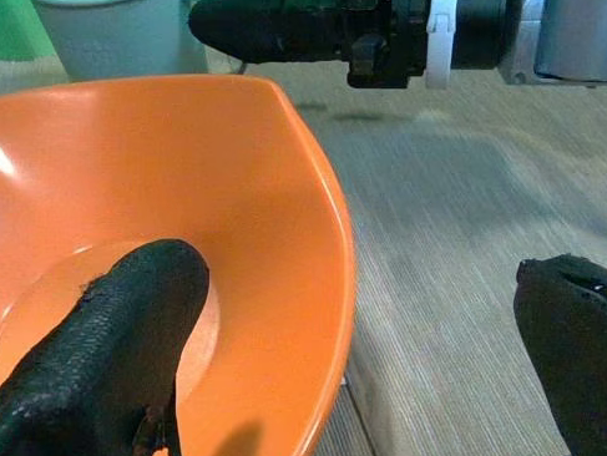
Order the point at (519, 33) and the point at (499, 141) by distance to the camera: which is closest? Answer: The point at (519, 33), by the look of it.
I'd like the distance from the camera to the point at (570, 212). Answer: Estimated at 240 mm.
What is the depth value of the point at (182, 284)? Answer: That's 90 mm.
